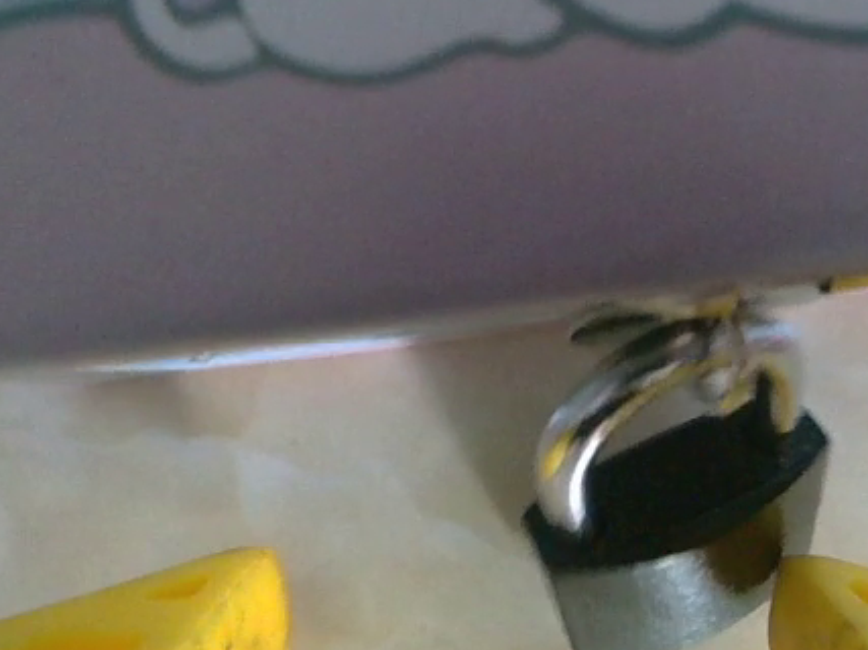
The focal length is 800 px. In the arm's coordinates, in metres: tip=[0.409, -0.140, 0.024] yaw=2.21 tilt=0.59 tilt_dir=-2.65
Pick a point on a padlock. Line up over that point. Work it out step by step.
Padlock: at (690, 541)
Where the gripper would land: (530, 592)
Gap right in the picture ≈ 0.014 m
Gap up in the picture ≈ 0.010 m
Picture right, in the arm's axes = (cos(yaw), sin(yaw)) = (cos(2.21), sin(2.21)) = (-0.597, 0.803)
Picture up, in the arm's axes = (-sin(yaw), cos(yaw)) = (-0.803, -0.597)
Move = gap right * picture right + gap up * picture up = 0.014 * (-0.597, 0.803) + 0.010 * (-0.803, -0.597) = (-0.016, 0.005) m
New position = tip + move = (0.409, -0.140) + (-0.016, 0.005) = (0.393, -0.135) m
Length of the move = sqrt((-0.016)^2 + 0.005^2) = 0.017 m
Already lined up (within 0.02 m)? 0.017 < 0.02, so yes
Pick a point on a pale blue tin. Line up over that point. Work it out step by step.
Pale blue tin: at (499, 112)
Where the gripper would land: (530, 592)
Gap right in the picture ≈ -0.008 m
Gap up in the picture ≈ 0.035 m
Picture right, in the arm's axes = (cos(yaw), sin(yaw)) = (cos(2.21), sin(2.21)) = (-0.597, 0.803)
Picture up, in the arm's axes = (-sin(yaw), cos(yaw)) = (-0.803, -0.597)
Move = gap right * picture right + gap up * picture up = -0.008 * (-0.597, 0.803) + 0.035 * (-0.803, -0.597) = (-0.023, -0.027) m
New position = tip + move = (0.409, -0.140) + (-0.023, -0.027) = (0.386, -0.167) m
Length of the move = sqrt((-0.023)^2 + (-0.027)^2) = 0.035 m
Already lined up (within 0.02 m)? 0.035 >= 0.02, so no
